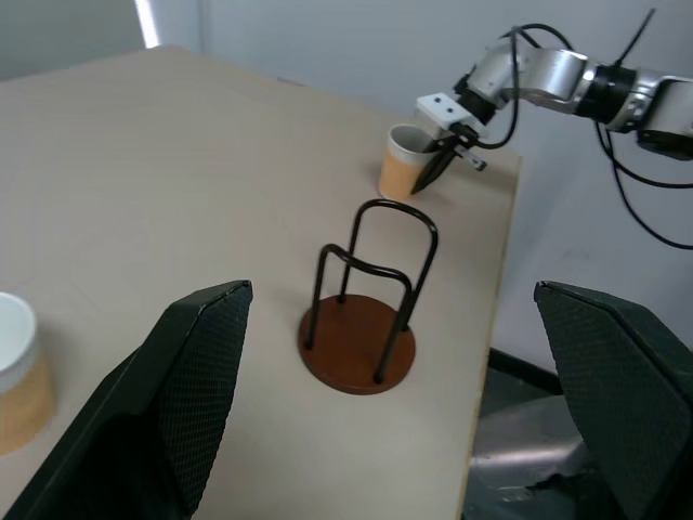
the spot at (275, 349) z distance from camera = 337 mm
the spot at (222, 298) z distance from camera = 86 mm
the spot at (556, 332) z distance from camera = 96 mm
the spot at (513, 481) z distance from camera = 449 mm
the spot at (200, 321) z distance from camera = 75 mm
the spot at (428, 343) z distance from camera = 365 mm
